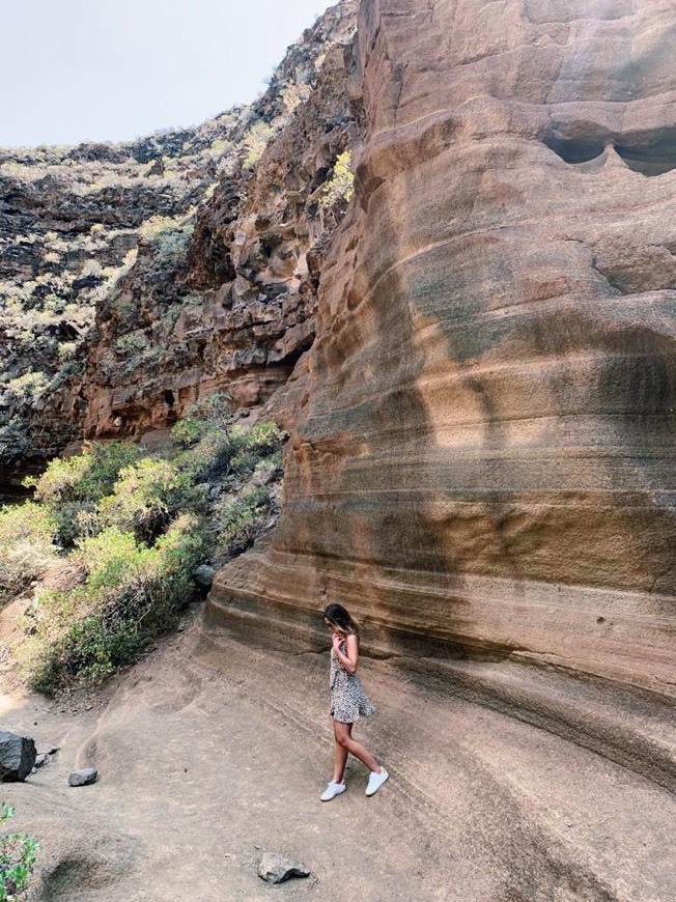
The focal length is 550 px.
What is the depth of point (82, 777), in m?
5.445
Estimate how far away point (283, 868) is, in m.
3.475
